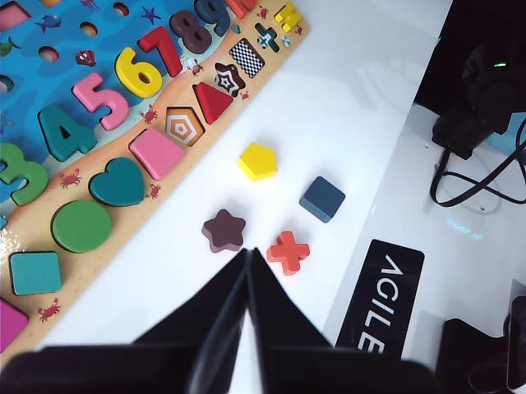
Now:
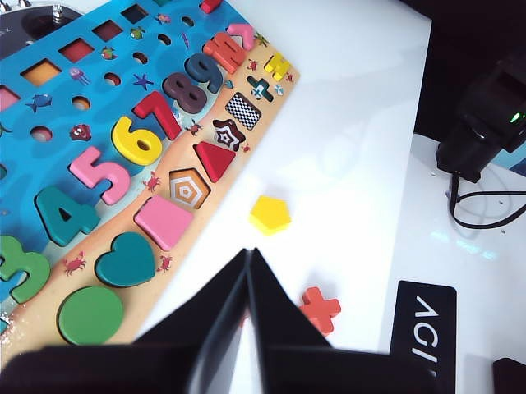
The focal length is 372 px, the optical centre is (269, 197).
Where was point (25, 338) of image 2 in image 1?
[21, 236]
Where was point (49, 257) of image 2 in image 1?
[48, 169]
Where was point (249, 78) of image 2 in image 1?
[257, 25]
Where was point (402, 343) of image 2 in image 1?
[364, 293]
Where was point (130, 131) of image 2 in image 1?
[133, 63]
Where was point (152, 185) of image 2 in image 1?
[149, 118]
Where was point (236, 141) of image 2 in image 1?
[236, 87]
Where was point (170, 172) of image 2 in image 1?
[168, 108]
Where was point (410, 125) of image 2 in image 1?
[411, 93]
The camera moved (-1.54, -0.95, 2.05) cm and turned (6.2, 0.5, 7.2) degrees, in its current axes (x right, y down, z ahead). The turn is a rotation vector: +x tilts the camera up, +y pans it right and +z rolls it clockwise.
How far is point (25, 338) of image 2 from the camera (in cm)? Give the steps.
In image 1: (21, 236)
Lens distortion: small
Corrected for the turn = (21, 236) rotated by (-6.2, -0.5, -7.2) degrees = (20, 310)
Shift in y = 310 - 338 = -28 px
Pixels from centre = 310 - 197 = 113 px
Depth = (focal length · move down - pixels from centre · move ahead) / shift = (372 · (-0.95) - 113 · 2.05) / (-28) = (-353.4 - 231.65) / (-28) = -585.05 / (-28) = 20.9 cm
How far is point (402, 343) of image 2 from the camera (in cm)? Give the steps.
In image 1: (364, 293)
Lens distortion: small
Corrected for the turn = (364, 293) rotated by (-6.2, -0.5, -7.2) degrees = (378, 324)
Shift in x = 378 - 402 = -24 px
Pixels from centre = 378 - 269 = 109 px
Depth = (focal length · move right - pixels from centre · move ahead) / shift = (372 · (-1.54) - 109 · 2.05) / (-24) = (-572.88 - 223.45) / (-24) = -796.33 / (-24) = 33.2 cm
